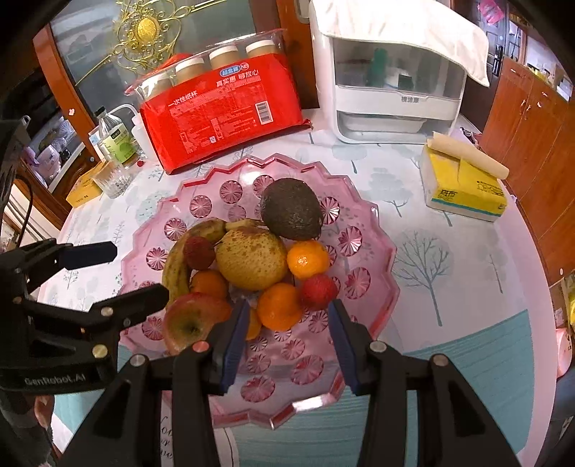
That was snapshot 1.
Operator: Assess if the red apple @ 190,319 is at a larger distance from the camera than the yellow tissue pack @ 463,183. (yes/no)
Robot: No.
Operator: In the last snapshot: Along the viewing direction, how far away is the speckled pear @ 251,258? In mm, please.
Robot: It's about 189 mm away.
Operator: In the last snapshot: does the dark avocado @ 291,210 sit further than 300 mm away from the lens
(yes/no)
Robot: No.
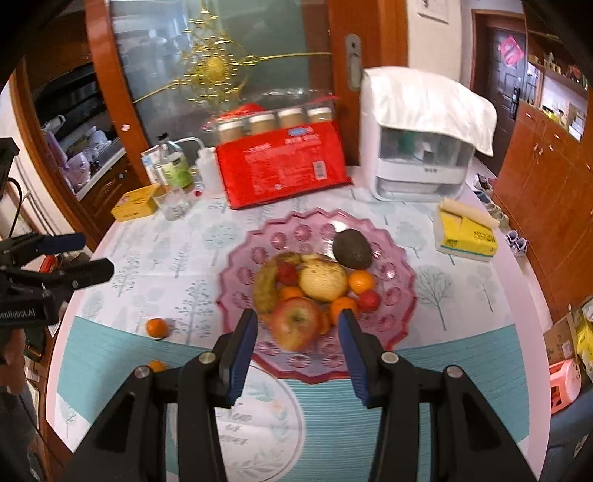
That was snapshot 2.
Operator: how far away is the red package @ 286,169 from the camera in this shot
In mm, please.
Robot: 466 mm or so.
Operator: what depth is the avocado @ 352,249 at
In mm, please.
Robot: Looks like 311 mm.
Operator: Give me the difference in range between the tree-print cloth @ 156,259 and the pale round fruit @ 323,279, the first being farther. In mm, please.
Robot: Around 139 mm deeper.
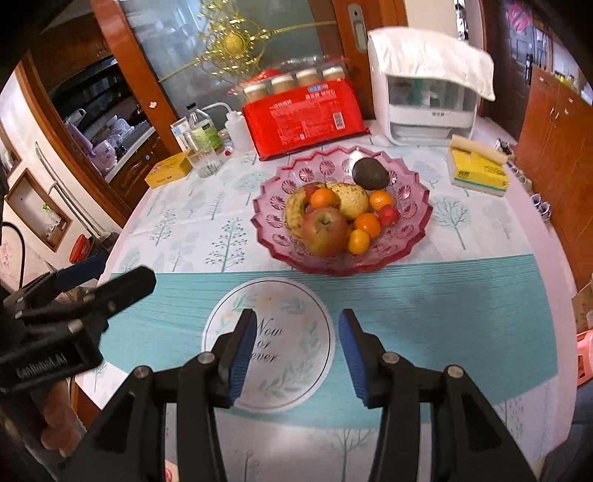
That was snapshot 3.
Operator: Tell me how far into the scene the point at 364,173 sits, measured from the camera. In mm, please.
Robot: Maybe 335 mm.
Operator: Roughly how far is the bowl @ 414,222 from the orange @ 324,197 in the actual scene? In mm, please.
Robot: Approximately 136 mm.
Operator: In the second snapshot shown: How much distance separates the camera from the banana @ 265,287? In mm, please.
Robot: It's about 318 mm away.
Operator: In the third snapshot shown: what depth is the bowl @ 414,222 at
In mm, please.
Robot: That's 288 mm.
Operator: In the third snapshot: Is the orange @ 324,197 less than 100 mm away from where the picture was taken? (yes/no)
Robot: No.
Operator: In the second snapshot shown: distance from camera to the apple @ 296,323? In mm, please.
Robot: It's 248 mm away.
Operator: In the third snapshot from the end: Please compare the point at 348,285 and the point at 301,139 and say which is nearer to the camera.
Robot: The point at 348,285 is the nearer one.
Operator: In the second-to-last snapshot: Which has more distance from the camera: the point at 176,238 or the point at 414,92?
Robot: The point at 176,238.
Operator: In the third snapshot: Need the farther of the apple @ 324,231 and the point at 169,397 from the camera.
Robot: Farther: the apple @ 324,231
